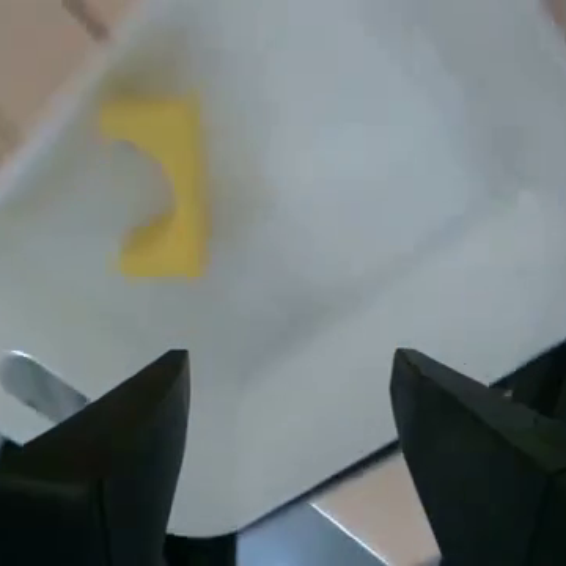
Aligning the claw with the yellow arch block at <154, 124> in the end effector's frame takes 4.1 cm to the left and 4.7 cm up.
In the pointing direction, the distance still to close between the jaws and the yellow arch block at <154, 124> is 8.6 cm.
